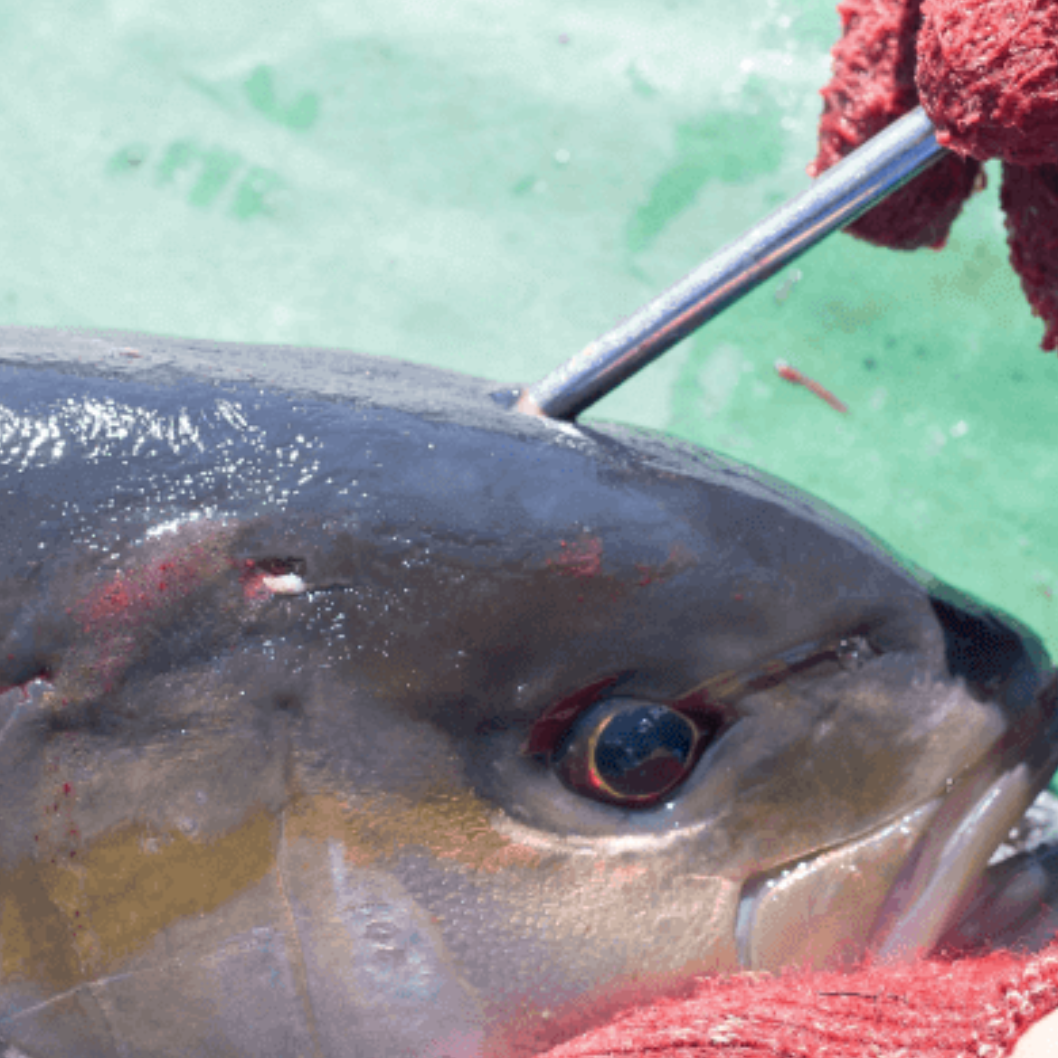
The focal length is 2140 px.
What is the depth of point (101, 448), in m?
0.343
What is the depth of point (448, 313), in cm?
51.8
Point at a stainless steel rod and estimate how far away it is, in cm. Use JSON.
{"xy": [736, 267], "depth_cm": 36.9}
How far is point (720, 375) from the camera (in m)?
0.514
